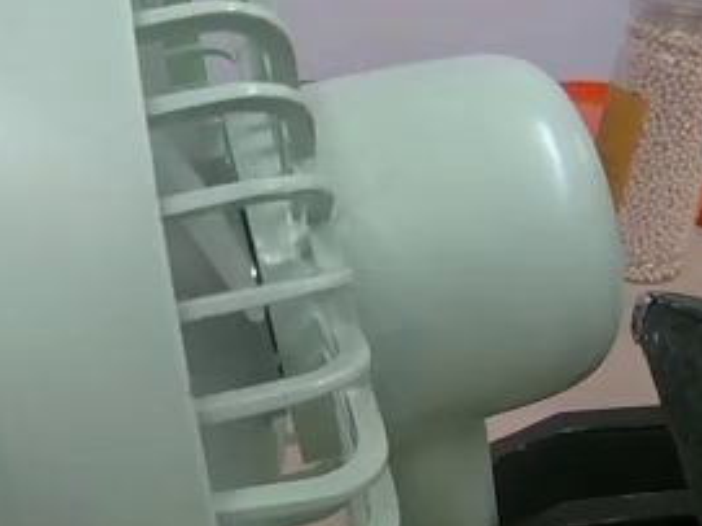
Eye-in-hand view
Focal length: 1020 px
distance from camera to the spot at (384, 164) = 128 mm
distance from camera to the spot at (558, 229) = 128 mm
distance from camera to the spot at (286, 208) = 97 mm
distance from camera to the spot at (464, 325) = 128 mm
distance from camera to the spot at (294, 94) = 96 mm
